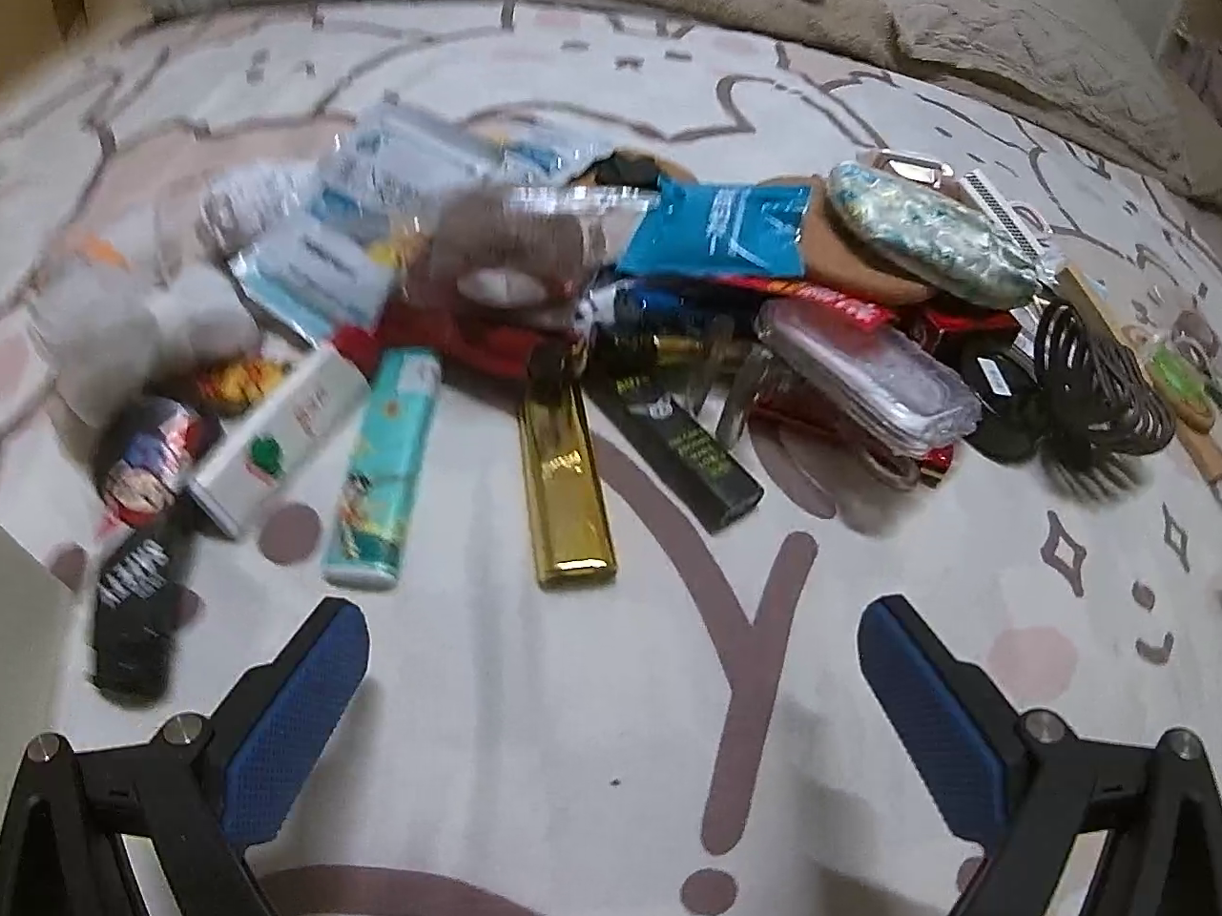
How broad is the shiny gold rectangular box?
Somewhere near 0.8 in.
Say which is more distant from the camera: the shiny gold rectangular box or the patterned pale bed cover.
The shiny gold rectangular box is deeper.
Please estimate how far the blue foil packet at (726, 230) lies from the patterned pale bed cover at (616, 831).
Roughly 7.5 in.
